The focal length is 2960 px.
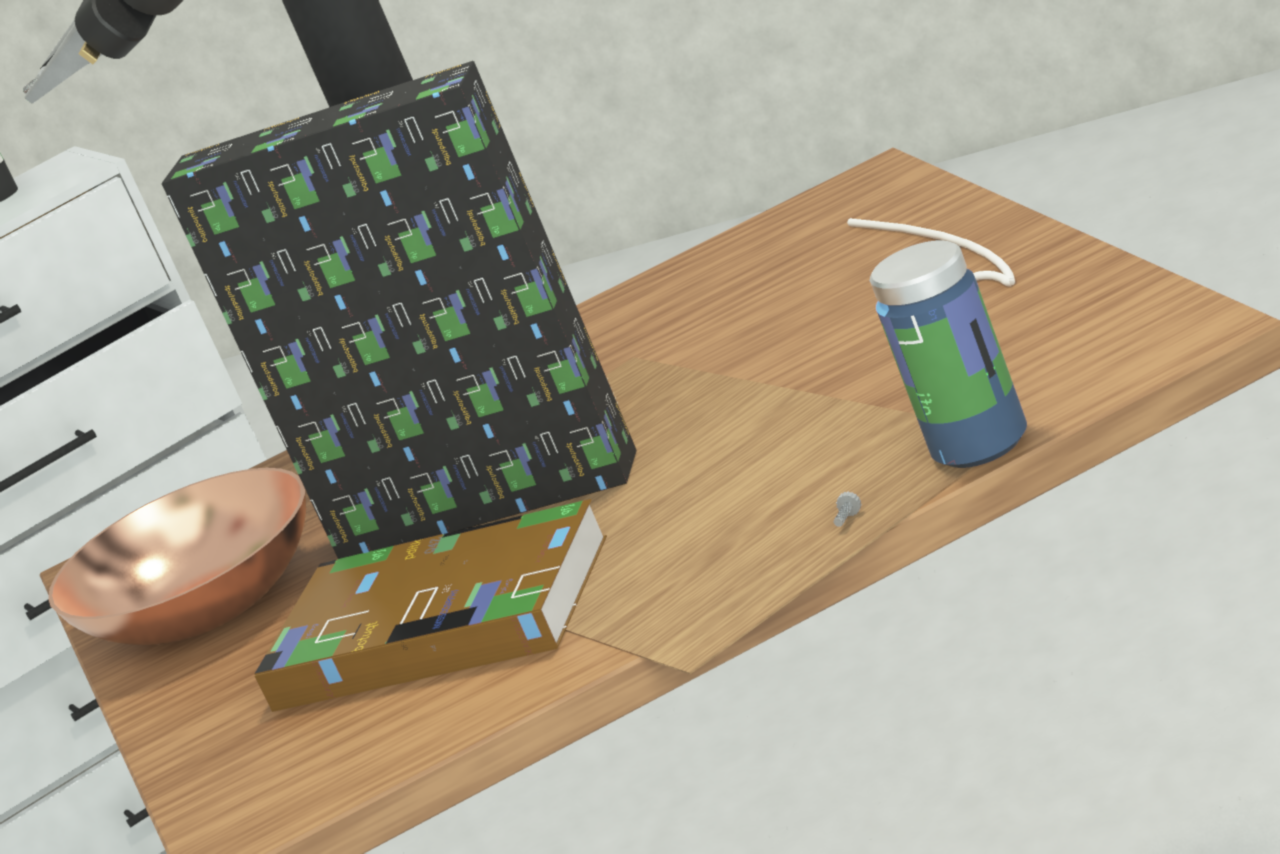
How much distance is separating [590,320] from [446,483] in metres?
0.309

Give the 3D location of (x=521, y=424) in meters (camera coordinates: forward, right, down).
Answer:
(1.890, -0.076, -0.002)

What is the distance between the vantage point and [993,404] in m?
1.719

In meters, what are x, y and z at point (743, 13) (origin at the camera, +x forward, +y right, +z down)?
(4.735, 0.166, -0.662)

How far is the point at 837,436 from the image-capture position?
184.6cm

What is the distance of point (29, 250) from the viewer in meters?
3.407

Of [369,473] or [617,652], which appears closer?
[617,652]

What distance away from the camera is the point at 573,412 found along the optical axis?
1.881m

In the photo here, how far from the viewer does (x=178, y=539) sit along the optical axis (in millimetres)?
2037

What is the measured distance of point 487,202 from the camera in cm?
182.4

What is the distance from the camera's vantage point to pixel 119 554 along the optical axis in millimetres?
2024

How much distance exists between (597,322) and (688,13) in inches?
104.02

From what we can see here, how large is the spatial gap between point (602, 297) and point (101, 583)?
45.0cm

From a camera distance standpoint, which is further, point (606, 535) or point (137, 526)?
point (137, 526)

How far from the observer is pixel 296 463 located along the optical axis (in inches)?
75.82

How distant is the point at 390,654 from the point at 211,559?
31.0 cm

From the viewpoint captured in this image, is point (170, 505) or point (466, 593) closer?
point (466, 593)

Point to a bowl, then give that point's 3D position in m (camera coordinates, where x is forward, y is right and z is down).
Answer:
(184, 558), at (2.030, -0.313, 0.090)

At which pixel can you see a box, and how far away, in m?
[403, 313], 1.866 m
